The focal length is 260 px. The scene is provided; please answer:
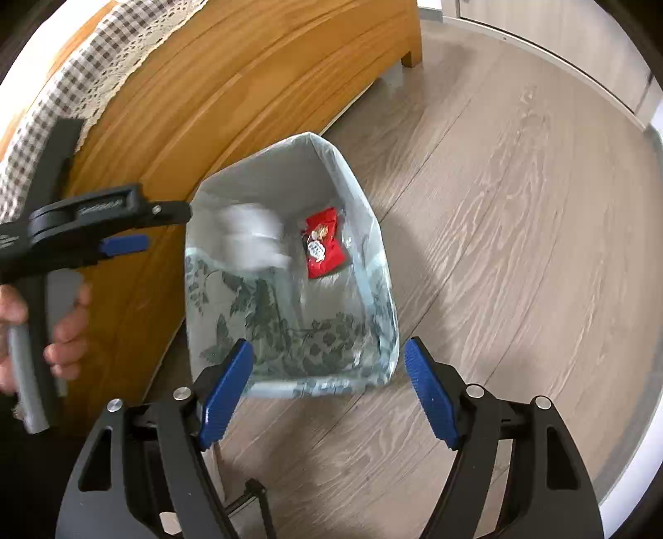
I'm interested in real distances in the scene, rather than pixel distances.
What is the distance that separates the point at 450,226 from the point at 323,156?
0.227 metres

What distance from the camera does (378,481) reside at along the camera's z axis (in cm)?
30.7

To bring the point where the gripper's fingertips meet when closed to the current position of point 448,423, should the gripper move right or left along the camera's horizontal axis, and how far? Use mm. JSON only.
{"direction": "right", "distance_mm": 38}

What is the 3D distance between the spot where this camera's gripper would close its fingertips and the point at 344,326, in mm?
234

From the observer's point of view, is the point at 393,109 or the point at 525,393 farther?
the point at 393,109

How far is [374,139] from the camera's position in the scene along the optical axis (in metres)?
0.449

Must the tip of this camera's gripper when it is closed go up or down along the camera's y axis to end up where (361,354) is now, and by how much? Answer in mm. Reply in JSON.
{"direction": "down", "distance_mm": 73}

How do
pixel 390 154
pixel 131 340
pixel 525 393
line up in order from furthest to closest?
pixel 390 154
pixel 131 340
pixel 525 393

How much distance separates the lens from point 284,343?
369 mm

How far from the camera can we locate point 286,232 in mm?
385

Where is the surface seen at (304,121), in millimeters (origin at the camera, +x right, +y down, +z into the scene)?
(-42, -261, 373)

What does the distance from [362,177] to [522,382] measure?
1.443ft

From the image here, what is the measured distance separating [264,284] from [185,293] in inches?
5.26

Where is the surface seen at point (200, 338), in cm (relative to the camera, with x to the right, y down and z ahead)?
(-13.4, 6.5, 23.6)

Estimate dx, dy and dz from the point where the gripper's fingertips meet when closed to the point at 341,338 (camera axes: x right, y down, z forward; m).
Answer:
(0.016, 0.052, 0.228)

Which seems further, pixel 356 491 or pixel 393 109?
pixel 393 109

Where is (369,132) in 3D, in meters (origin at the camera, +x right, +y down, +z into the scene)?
(0.080, -0.293, 0.458)

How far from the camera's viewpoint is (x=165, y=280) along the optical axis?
0.333 metres

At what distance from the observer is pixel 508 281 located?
0.322 m

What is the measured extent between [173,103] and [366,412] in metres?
0.480

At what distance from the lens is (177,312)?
393mm

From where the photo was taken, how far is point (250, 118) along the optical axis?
290 millimetres

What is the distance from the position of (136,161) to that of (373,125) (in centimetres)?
44.2

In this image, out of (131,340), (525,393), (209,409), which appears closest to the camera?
(209,409)

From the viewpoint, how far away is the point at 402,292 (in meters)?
0.370

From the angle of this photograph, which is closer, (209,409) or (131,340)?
(209,409)

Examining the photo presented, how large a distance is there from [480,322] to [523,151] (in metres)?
0.355
